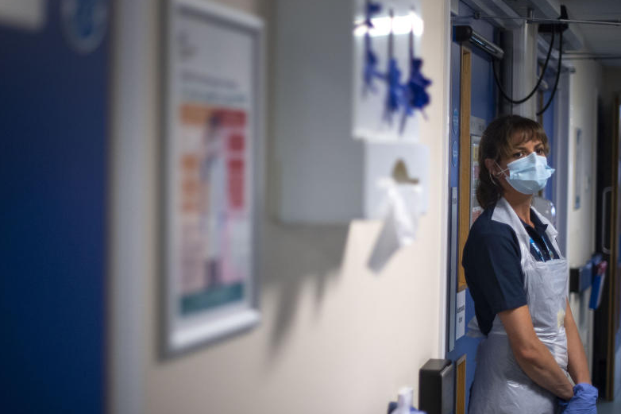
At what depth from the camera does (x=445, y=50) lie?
187 cm

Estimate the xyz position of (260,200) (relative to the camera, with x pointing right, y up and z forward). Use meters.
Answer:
(-0.06, 0.01, 0.96)

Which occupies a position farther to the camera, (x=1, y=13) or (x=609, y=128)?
(x=609, y=128)

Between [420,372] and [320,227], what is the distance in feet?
2.30

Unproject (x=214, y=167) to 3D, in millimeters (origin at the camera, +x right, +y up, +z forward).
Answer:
(-110, 45, 861)

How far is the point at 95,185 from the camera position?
0.71 meters

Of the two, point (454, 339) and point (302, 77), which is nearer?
point (302, 77)

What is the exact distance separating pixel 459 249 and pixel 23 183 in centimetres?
195

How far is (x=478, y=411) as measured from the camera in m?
2.07

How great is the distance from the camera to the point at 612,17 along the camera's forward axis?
3.94m

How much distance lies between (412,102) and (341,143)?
25cm

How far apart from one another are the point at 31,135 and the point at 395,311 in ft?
3.31

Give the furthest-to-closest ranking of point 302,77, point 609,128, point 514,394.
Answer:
point 609,128 > point 514,394 > point 302,77

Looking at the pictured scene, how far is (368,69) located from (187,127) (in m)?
0.34

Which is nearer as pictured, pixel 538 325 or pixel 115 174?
pixel 115 174

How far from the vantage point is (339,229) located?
4.08 ft

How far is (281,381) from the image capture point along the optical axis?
1.09 meters

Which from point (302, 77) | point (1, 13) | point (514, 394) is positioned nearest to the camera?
point (1, 13)

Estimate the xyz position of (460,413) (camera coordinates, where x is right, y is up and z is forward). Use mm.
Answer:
(505, -693, 2507)

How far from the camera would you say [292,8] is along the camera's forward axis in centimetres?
103

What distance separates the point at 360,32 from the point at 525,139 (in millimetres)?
1125

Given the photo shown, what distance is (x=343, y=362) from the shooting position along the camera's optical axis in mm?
1289

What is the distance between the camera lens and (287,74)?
1.03 metres
